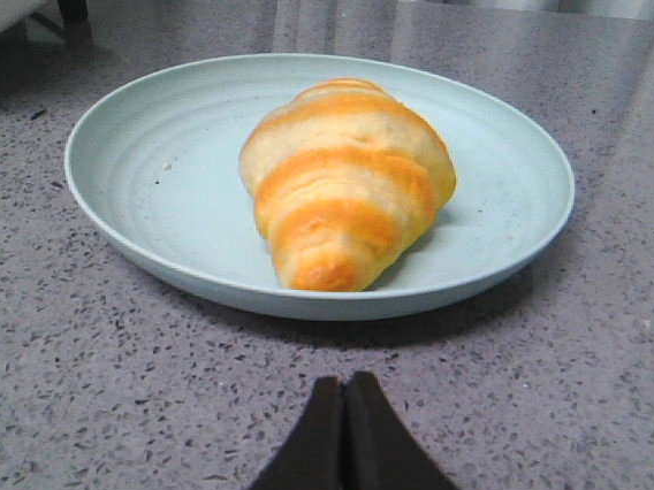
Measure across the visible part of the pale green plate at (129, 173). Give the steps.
Physical size ≈ 18.5 cm
Endpoints: (65, 169), (572, 206)
Apparent size = √((572 - 65)² + (206 - 169)²) = 508 px
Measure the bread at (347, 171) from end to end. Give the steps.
Physical size ≈ 7.5 cm
Endpoints: (269, 250), (410, 109)
Apparent size = √((410 - 269)² + (250 - 109)²) = 199 px
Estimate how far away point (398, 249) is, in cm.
19.8
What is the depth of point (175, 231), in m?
0.217
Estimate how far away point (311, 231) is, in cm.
18.2
